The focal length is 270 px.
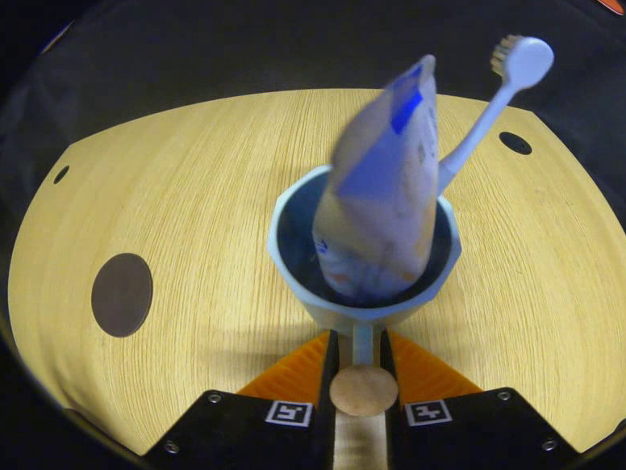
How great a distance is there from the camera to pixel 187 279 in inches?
9.03

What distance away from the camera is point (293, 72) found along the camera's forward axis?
0.34m

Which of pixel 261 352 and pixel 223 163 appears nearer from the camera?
pixel 261 352

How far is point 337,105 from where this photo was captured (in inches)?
14.29

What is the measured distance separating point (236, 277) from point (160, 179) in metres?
0.21

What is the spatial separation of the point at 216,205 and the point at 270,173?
0.08 m

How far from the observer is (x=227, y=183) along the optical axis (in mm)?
293

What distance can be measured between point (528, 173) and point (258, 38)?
452 mm

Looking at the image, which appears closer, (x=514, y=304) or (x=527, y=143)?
(x=514, y=304)

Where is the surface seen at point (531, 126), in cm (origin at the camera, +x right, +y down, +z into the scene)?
(39.1, -22.9, 30.9)

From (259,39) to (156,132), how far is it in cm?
26.4

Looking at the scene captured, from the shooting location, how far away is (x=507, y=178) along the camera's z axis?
255 millimetres

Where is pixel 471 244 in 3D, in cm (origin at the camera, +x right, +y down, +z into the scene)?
(15.5, 1.2, 22.1)

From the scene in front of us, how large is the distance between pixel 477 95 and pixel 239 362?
1.796 feet

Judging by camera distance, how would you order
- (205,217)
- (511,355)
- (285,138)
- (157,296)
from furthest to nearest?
(285,138), (205,217), (157,296), (511,355)

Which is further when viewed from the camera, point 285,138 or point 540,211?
point 285,138

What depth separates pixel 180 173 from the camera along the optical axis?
0.32 meters

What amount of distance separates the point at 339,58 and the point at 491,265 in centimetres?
38.1

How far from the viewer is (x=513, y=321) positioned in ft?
0.57

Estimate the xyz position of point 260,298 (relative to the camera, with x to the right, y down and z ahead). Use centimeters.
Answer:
(-4.6, 6.1, 21.4)

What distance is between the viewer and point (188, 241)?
25.3 centimetres

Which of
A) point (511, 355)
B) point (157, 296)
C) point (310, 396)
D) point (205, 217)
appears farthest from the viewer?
point (205, 217)

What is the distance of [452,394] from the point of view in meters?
0.07
